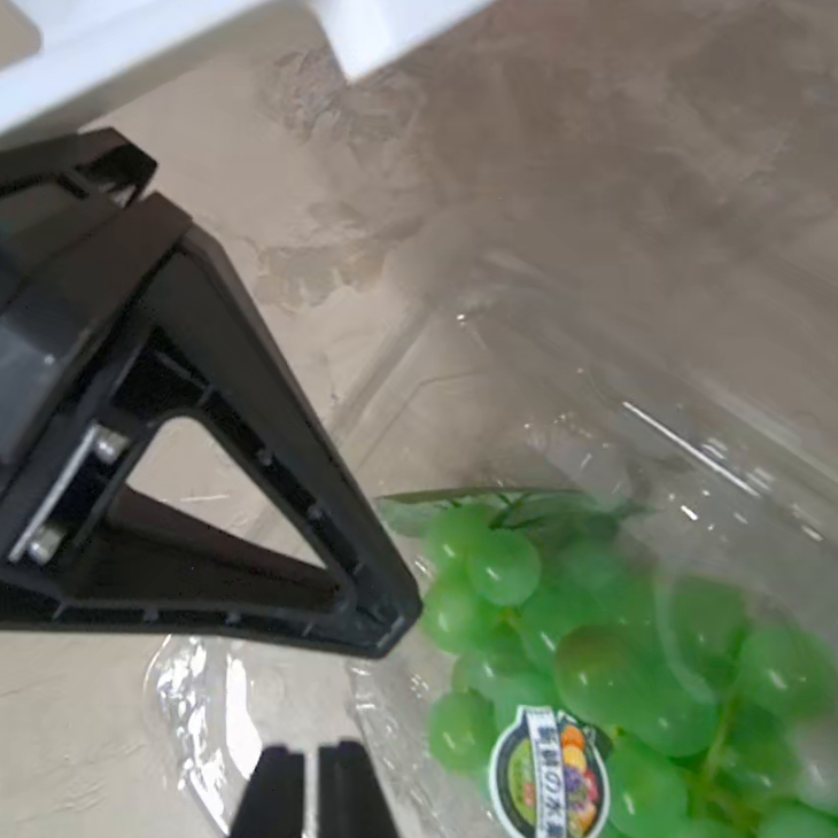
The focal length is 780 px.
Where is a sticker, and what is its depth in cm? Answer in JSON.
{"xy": [549, 754], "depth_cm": 14.3}
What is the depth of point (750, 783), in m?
0.161
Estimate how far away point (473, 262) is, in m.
0.281
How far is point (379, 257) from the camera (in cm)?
30.1
